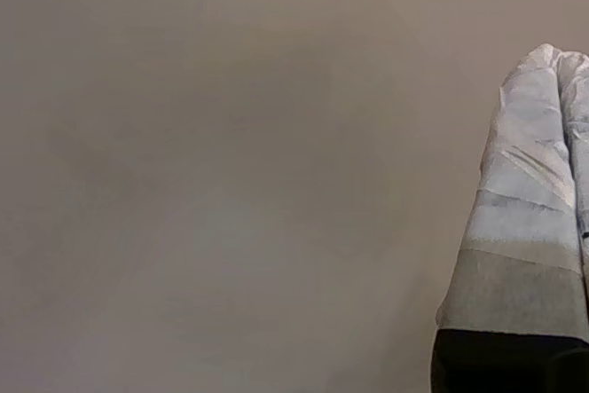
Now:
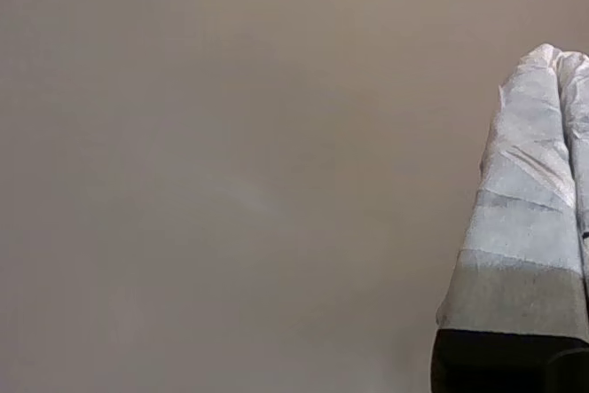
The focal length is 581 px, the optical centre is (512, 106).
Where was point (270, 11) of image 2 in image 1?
[233, 128]
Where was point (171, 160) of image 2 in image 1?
[116, 304]
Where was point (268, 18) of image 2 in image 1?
[231, 136]
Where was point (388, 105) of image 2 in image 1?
[380, 203]
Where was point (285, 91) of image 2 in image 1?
[256, 210]
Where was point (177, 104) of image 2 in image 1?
[120, 245]
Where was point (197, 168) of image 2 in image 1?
[150, 306]
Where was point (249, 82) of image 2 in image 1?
[211, 208]
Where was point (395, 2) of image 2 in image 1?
[387, 97]
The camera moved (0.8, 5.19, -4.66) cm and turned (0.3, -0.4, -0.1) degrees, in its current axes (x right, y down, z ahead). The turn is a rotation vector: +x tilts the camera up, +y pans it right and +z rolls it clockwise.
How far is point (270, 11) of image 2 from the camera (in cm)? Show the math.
In image 1: (233, 128)
Lens distortion: small
Corrected for the turn = (233, 128) rotated by (-0.3, 0.4, 0.1) degrees = (238, 130)
Parallax in y = 130 - 11 = 119 px
Pixels from centre = 130 - 106 = 24 px
Depth = (focal length · move down - pixels from centre · move ahead) / parallax = (581 · 5.19 - 24 · (-4.66)) / 119 = (3015.39 - (-111.84)) / 119 = 3127.23 / 119 = 26.3 cm
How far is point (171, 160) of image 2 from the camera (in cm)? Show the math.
In image 1: (116, 304)
Lens distortion: too large to triangulate
Estimated depth ≈ 26.8 cm
